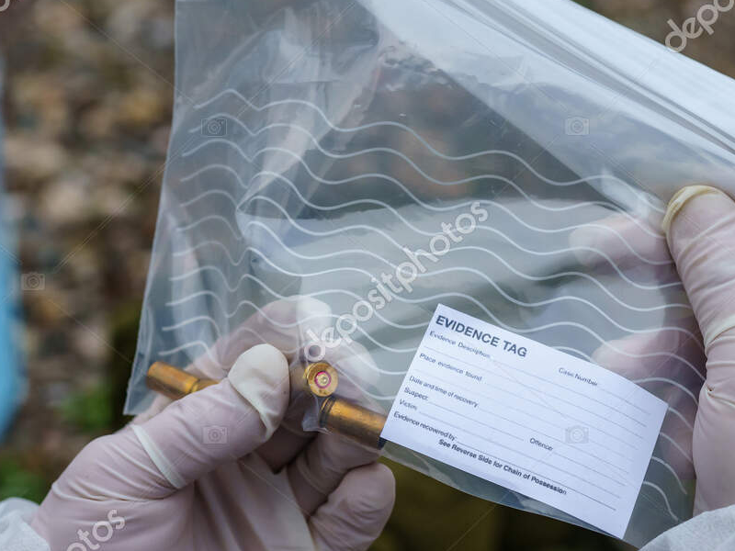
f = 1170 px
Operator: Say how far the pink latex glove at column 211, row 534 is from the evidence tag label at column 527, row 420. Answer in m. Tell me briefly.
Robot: Close to 0.148 m.
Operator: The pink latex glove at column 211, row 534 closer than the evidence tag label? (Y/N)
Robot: N
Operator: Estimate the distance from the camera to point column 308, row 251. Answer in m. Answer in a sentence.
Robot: Point column 308, row 251 sits about 0.436 m away.
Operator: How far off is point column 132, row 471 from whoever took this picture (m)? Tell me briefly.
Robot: Around 0.438 m.
